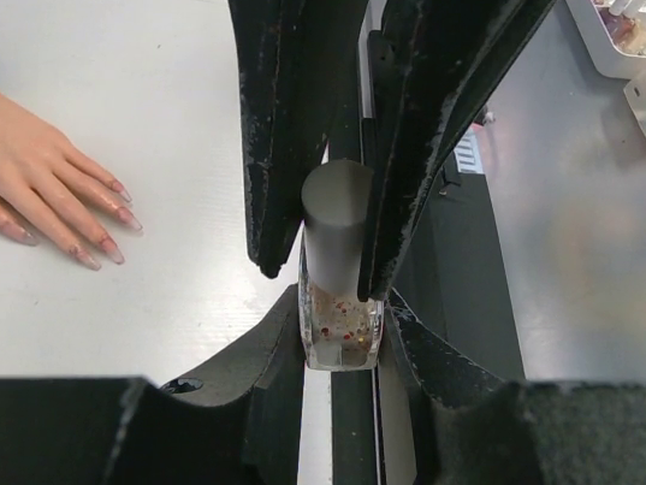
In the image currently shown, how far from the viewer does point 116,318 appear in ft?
1.207

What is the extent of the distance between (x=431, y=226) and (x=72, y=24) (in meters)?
0.426

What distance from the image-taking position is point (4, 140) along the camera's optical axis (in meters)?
0.381

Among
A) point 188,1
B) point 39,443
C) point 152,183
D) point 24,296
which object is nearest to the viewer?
point 39,443

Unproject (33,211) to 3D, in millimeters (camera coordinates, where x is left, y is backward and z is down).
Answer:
(223, -372, -24)

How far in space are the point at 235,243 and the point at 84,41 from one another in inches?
10.97

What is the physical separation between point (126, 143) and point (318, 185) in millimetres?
403

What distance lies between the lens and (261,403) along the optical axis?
67 mm

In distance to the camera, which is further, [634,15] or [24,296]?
[634,15]

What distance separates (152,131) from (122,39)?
0.129 m

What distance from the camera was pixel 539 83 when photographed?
58.1 centimetres

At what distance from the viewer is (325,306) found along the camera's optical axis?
0.112 meters

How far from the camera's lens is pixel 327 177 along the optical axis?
0.093 meters

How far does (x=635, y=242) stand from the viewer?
0.485 meters

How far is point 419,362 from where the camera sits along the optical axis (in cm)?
8.6

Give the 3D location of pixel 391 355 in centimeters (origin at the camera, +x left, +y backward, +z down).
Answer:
(-1.4, -9.5, 2.3)

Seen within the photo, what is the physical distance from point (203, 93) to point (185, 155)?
0.082 m

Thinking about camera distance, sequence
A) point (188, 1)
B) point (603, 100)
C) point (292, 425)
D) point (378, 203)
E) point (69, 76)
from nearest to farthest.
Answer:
point (378, 203), point (292, 425), point (69, 76), point (188, 1), point (603, 100)

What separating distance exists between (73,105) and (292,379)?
448 mm

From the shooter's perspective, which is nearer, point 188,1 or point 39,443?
point 39,443

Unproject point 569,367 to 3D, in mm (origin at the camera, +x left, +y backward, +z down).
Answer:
(-219, -405, 111)

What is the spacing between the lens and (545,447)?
3.1 cm

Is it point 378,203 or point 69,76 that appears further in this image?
point 69,76
